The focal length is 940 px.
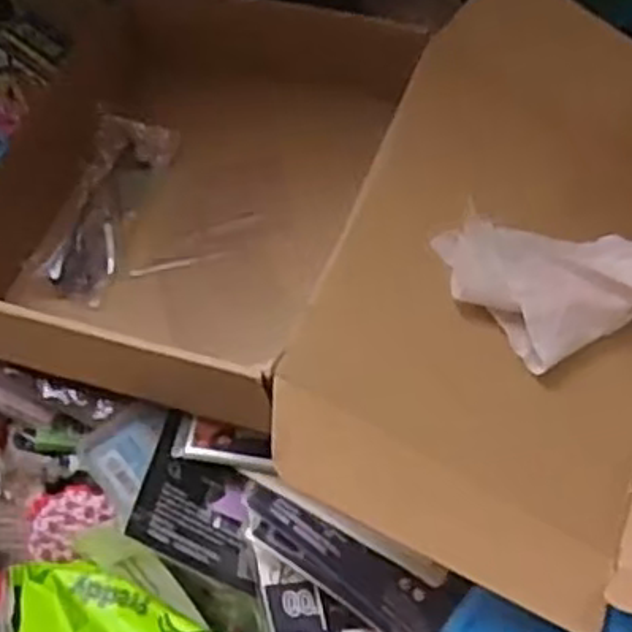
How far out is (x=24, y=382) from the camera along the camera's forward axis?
28.47 inches

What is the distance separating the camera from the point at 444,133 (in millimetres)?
668

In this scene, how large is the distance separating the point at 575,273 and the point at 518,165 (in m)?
0.10

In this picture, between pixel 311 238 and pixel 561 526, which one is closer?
pixel 561 526

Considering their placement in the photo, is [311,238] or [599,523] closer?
[599,523]

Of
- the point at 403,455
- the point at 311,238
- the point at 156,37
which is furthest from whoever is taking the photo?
the point at 156,37

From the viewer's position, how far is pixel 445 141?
0.67 metres

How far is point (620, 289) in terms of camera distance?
0.64m

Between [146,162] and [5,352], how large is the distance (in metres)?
0.20

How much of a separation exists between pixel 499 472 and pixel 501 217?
7.35 inches

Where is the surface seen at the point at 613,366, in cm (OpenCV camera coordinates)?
(21.2, 3.6, 65.7)

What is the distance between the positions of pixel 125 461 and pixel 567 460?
29.9 cm

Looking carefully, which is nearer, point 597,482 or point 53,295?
point 597,482

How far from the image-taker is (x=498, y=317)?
626mm

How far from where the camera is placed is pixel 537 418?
0.62 metres

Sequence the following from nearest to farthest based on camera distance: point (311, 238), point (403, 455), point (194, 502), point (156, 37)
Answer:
point (403, 455)
point (194, 502)
point (311, 238)
point (156, 37)

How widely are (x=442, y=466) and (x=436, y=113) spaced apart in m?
0.25

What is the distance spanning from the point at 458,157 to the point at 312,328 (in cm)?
18.0

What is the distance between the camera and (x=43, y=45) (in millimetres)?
840

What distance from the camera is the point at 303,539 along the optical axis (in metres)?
0.63

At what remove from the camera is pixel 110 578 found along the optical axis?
2.245ft

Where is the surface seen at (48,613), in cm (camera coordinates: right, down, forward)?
(-18.6, 20.7, 64.9)

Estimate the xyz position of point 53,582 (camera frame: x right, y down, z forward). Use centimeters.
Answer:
(-18.9, 19.1, 67.2)
